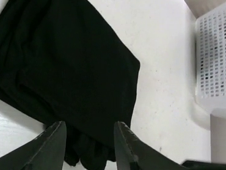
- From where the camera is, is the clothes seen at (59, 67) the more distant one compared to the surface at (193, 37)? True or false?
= false
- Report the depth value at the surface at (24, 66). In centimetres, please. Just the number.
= 22.2
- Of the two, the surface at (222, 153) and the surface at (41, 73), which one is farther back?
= surface at (222, 153)
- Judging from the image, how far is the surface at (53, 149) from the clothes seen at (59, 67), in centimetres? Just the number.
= 16.0
